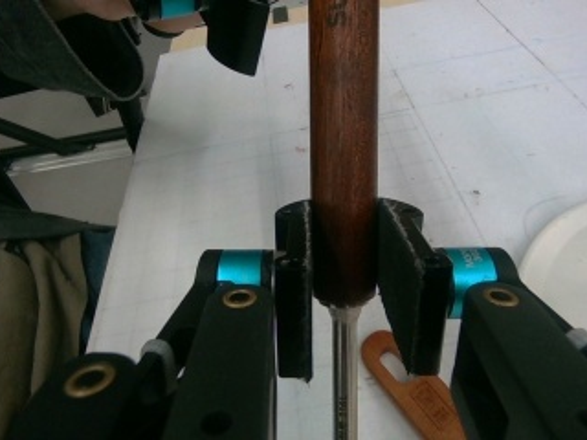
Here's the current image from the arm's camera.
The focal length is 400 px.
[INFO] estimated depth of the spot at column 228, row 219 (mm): 290
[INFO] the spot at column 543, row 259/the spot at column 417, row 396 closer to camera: spot at column 417, row 396
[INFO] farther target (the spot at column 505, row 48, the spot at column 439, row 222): spot at column 505, row 48
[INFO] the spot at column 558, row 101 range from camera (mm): 313
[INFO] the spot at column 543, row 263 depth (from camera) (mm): 215
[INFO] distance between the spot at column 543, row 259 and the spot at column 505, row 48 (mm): 251
